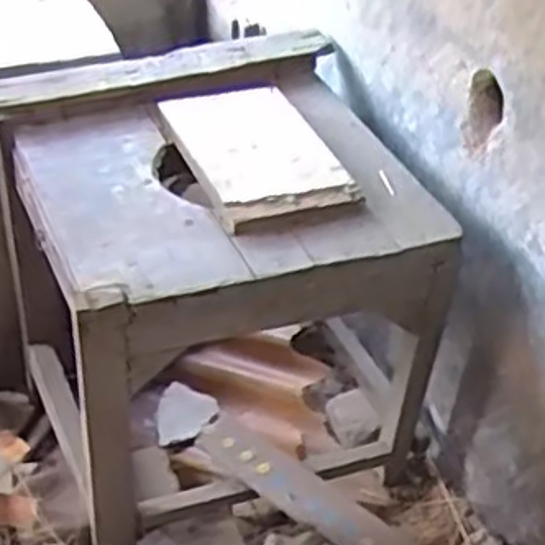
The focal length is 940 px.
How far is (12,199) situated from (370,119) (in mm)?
463

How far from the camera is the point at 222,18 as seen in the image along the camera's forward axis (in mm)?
1519

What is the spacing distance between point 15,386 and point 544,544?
29.32 inches

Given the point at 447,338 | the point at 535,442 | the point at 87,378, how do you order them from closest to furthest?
the point at 87,378 < the point at 535,442 < the point at 447,338

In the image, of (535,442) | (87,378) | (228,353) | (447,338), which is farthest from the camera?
(228,353)

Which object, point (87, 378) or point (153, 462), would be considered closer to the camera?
point (87, 378)

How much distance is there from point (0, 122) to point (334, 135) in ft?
1.268

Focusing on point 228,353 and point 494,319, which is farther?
point 228,353

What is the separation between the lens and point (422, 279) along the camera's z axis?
1.011 metres

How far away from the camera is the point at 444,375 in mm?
1224

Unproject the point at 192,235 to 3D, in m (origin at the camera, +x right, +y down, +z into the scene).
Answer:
(-0.081, -0.038, 0.979)

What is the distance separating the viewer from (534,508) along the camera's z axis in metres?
1.108

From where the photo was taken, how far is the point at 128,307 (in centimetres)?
89.1

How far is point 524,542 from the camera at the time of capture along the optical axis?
3.738 ft

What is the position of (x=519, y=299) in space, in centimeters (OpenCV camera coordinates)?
(27.4, 3.0, 103.4)

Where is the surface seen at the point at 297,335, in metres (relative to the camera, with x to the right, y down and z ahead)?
(0.039, 0.095, 1.421)

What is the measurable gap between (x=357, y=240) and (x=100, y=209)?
274 millimetres

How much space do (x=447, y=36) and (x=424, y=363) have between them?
1.230ft

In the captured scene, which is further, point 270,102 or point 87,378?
point 270,102

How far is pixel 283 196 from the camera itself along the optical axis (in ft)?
3.307

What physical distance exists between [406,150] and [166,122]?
0.296 m

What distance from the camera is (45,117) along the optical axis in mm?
1113

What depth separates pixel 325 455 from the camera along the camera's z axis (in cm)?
121.9
